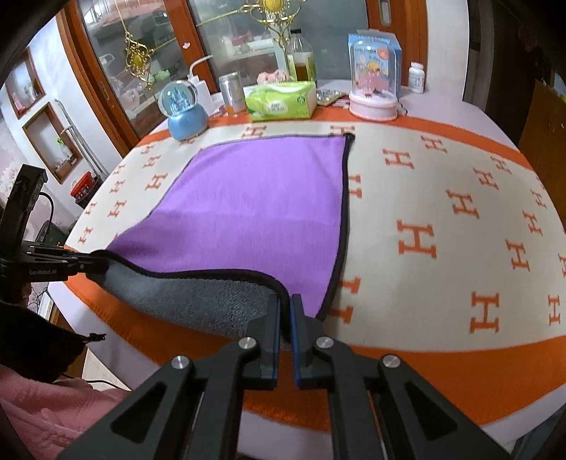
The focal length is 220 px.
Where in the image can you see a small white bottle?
(416,77)

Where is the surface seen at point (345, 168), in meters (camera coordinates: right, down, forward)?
(0.085, -0.103, 0.277)

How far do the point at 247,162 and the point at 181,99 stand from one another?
27.9cm

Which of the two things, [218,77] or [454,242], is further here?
[218,77]

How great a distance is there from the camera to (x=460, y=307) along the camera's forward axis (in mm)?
154

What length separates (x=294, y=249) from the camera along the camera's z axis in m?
0.22

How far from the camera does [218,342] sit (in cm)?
18.1

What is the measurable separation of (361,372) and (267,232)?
0.19m

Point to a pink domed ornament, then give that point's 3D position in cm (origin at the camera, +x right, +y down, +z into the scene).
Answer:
[371, 85], at (17.2, -31.0, 31.4)

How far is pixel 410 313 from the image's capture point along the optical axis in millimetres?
166

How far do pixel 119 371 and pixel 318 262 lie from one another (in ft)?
0.90

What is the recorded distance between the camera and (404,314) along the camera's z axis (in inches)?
6.57

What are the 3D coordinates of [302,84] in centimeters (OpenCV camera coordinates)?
(3.9, -32.9, 35.7)

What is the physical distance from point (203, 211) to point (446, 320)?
1.029ft

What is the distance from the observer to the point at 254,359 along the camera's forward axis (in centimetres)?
7.1

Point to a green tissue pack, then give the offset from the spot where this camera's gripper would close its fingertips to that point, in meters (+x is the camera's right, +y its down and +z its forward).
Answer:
(281, 101), offset (-0.005, -0.314, 0.228)

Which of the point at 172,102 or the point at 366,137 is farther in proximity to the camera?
the point at 172,102

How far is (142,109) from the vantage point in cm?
91.6

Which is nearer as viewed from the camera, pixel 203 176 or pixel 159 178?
pixel 203 176

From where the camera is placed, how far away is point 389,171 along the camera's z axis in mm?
267

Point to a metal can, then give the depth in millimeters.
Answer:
[232, 90], 406 millimeters

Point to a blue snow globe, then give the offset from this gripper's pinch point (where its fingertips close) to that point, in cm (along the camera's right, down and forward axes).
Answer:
(186, 113), offset (-22.4, -33.2, 26.3)
